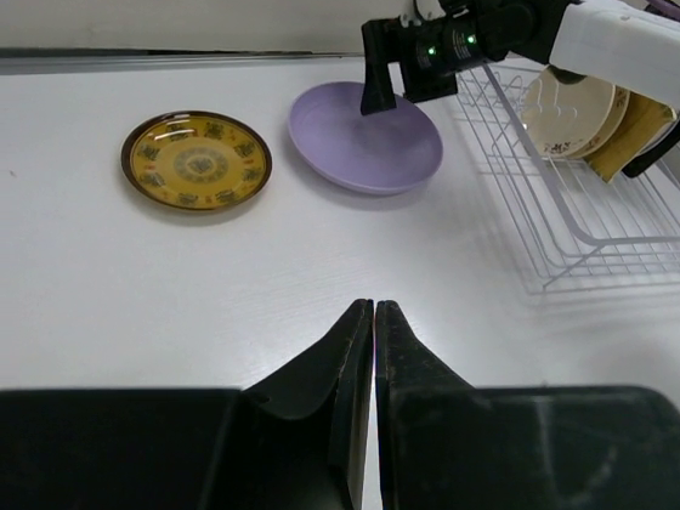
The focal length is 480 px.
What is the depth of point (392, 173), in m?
0.59
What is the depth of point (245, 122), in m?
0.57
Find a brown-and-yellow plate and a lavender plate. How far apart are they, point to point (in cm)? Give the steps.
Brown-and-yellow plate: at (192, 160), depth ≈ 51.4 cm
Lavender plate: at (386, 152), depth ≈ 60.6 cm
Gap across the image ≈ 21.2 cm
Depth gap = 60.6 - 51.4 = 9.2 cm
Straight-line distance = sqrt(gap across the image^2 + depth gap^2) = sqrt(21.2^2 + 9.2^2) = 23.1 cm
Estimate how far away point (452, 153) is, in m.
0.65
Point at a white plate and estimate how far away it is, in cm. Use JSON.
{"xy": [562, 115], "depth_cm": 67.8}
